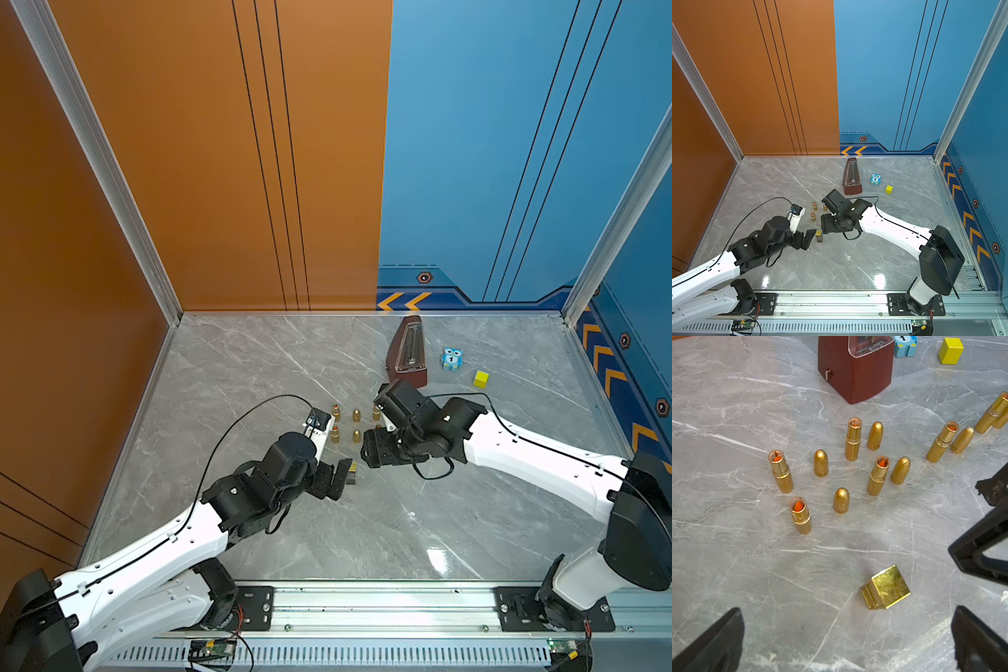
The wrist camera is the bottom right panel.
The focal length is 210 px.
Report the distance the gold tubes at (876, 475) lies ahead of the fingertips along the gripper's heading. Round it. around 16 centimetres
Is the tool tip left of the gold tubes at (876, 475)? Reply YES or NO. YES
